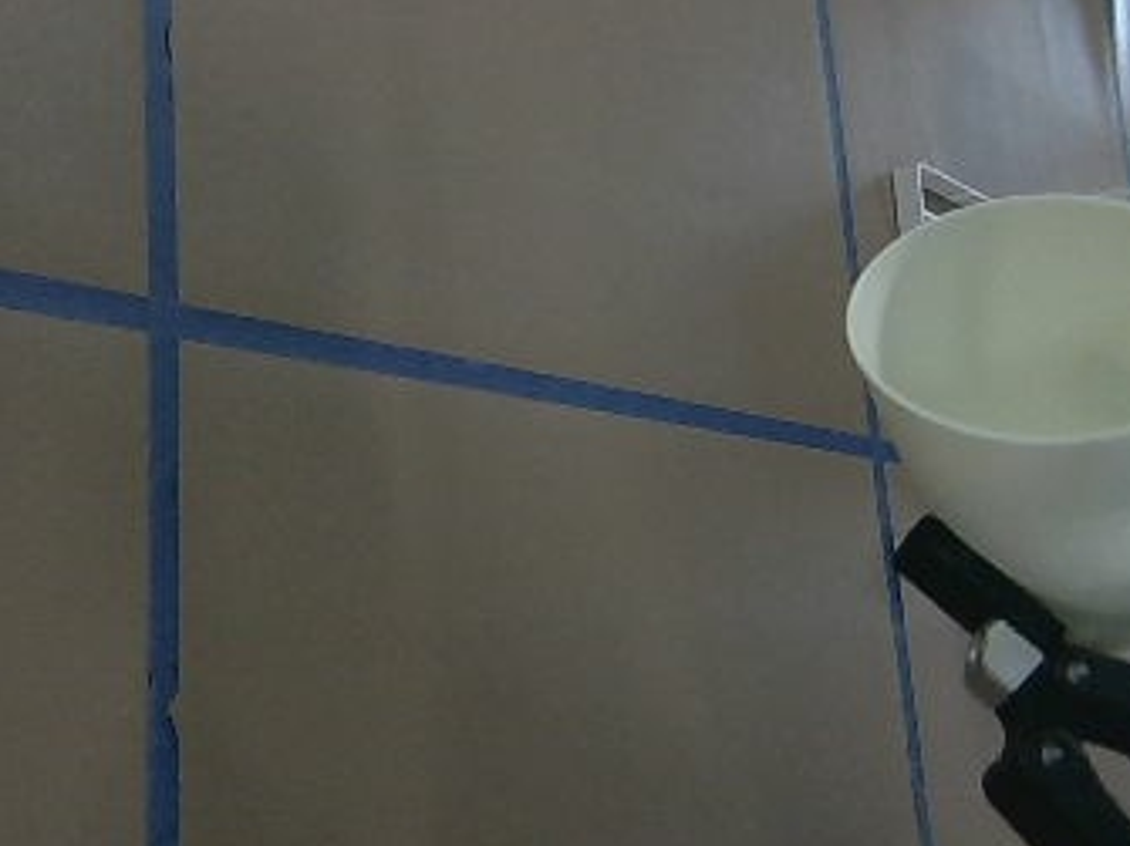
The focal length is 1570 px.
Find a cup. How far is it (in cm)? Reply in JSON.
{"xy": [1043, 342], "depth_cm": 35.6}
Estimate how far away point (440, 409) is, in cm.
49.9
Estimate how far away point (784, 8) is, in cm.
73.7
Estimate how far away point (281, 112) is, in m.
0.476
